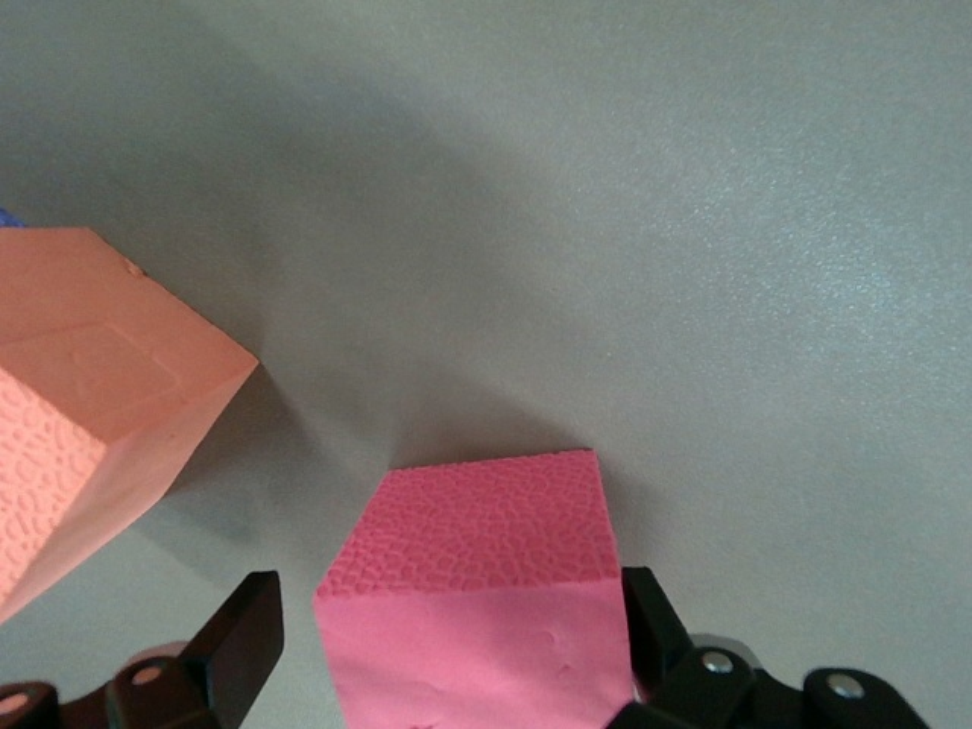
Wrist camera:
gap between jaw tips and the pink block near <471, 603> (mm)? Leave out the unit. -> 55
